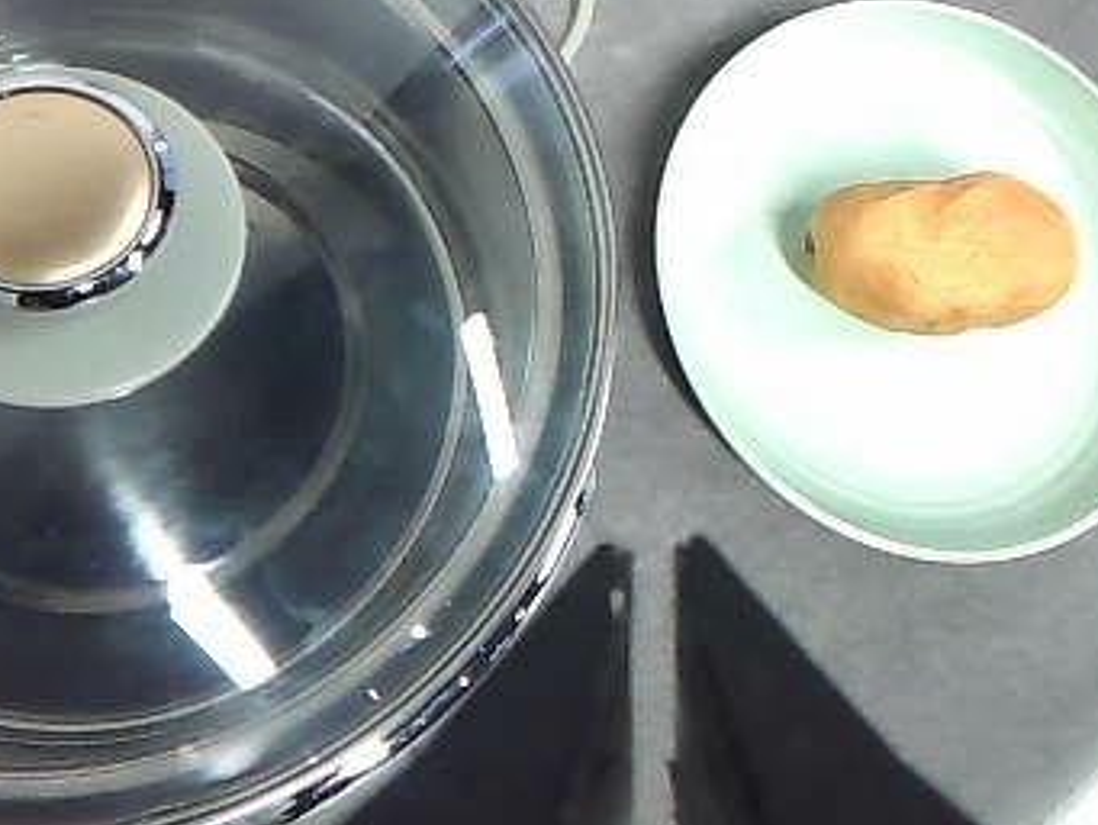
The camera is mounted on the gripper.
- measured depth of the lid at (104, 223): 27 cm
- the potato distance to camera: 48 cm
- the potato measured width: 5 cm
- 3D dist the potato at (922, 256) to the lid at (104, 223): 28 cm
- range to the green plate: 52 cm
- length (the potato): 9 cm
